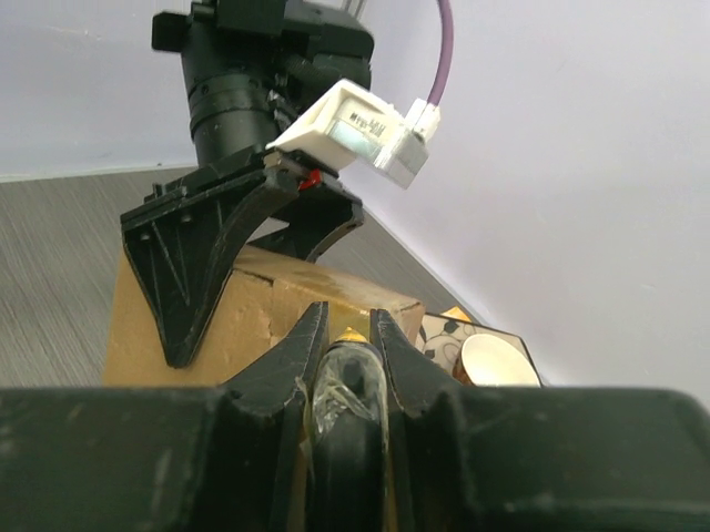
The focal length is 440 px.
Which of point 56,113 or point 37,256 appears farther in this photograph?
point 56,113

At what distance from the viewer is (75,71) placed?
1.919 feet

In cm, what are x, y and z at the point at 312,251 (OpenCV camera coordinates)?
(-2.9, -0.9, 28.0)

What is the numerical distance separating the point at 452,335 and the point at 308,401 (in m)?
0.605

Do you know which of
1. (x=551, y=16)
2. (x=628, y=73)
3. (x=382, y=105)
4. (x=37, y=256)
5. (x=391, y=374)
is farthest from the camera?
(x=551, y=16)

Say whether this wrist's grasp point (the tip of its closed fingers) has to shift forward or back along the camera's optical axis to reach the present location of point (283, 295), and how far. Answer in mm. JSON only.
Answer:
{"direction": "forward", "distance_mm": 65}

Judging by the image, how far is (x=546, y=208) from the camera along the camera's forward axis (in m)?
0.665

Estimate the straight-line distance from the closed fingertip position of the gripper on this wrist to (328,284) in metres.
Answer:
0.081

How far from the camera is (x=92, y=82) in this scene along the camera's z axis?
607 mm

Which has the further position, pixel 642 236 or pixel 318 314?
pixel 642 236

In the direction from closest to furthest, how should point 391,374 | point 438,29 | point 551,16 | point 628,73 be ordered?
point 391,374 → point 628,73 → point 551,16 → point 438,29

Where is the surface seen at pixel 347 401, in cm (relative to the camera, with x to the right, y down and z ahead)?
(-0.2, 2.5, 8.0)

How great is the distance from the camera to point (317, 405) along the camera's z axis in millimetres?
82

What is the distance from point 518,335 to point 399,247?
0.854 ft

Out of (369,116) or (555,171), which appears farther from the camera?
(555,171)

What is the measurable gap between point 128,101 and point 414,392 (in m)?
0.736

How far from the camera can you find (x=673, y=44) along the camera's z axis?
0.521m

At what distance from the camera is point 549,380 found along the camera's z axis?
2.371 feet

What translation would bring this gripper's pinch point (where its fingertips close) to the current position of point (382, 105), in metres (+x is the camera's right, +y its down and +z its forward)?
(0.015, -0.096, 0.062)

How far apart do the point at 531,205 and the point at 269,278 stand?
0.568m

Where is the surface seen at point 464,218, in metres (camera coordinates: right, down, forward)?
(0.189, -0.082, 0.763)

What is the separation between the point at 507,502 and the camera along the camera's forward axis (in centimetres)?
2.9

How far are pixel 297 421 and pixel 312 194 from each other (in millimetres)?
193

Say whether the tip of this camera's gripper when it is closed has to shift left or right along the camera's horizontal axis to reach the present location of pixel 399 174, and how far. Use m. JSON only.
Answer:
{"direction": "right", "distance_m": 0.025}

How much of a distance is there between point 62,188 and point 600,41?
2.462 feet

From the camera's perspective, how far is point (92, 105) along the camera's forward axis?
0.629m

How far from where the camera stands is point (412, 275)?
0.770 meters
